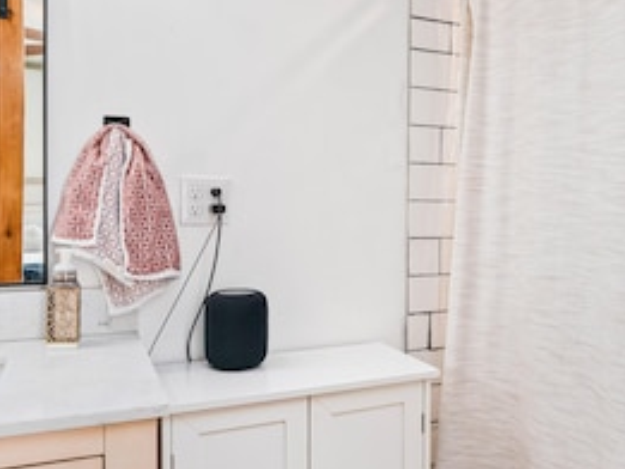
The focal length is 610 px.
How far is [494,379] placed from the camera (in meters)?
1.58

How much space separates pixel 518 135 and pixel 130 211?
3.13 ft

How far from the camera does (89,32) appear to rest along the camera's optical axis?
142 centimetres

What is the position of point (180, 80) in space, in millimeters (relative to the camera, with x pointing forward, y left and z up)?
(1495, 315, 384)

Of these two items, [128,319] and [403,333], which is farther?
[403,333]

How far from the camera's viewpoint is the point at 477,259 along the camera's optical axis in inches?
64.0

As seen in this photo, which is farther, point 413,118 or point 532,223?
point 413,118

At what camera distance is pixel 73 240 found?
1370 millimetres

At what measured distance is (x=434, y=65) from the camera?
1748 millimetres

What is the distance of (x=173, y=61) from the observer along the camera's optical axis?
1487 millimetres

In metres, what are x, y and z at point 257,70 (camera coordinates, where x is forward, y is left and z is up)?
(1.56, 0.14, 0.43)

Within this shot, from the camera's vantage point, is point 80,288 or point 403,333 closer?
point 80,288

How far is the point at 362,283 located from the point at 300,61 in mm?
633

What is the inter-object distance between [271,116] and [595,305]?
0.90 metres

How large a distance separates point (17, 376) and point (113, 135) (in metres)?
0.54

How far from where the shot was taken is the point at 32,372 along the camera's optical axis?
4.02 feet

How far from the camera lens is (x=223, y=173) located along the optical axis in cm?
155

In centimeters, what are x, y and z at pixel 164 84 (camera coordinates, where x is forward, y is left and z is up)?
(148, 35, 37)

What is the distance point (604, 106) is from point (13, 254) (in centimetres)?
134

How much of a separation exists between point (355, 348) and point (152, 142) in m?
0.75

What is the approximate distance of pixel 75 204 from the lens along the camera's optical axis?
1386mm
